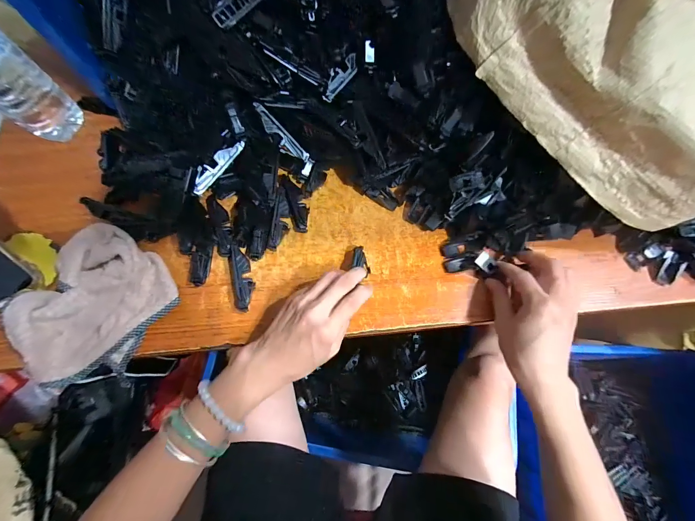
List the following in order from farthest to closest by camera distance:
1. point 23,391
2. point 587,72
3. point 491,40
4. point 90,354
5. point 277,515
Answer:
1. point 23,391
2. point 277,515
3. point 90,354
4. point 491,40
5. point 587,72

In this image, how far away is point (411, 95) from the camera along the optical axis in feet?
1.08

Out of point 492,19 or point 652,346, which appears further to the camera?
point 652,346

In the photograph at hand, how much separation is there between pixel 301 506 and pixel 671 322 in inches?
25.65

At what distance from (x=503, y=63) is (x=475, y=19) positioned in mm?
47

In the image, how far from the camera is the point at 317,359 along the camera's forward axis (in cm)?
27.8

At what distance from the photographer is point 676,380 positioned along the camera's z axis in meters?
0.71

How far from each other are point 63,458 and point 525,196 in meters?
0.88

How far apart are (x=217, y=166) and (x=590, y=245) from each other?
0.44m

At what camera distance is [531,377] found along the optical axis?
0.28 metres

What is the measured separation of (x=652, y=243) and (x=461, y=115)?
265mm

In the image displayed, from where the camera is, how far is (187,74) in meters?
0.35

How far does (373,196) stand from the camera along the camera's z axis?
0.37 m

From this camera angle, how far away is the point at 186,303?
13.13 inches

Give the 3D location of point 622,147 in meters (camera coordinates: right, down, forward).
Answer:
(0.243, -0.100, 0.267)

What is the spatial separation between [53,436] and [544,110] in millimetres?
907

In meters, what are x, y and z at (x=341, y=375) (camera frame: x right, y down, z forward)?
(-0.015, 0.300, 0.787)

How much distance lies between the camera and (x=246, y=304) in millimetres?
323

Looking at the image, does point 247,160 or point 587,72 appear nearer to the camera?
point 587,72

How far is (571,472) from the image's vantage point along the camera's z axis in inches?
10.19

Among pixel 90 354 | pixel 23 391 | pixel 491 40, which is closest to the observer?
pixel 491 40

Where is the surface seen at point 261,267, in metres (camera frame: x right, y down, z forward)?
(-0.100, 0.008, 0.350)
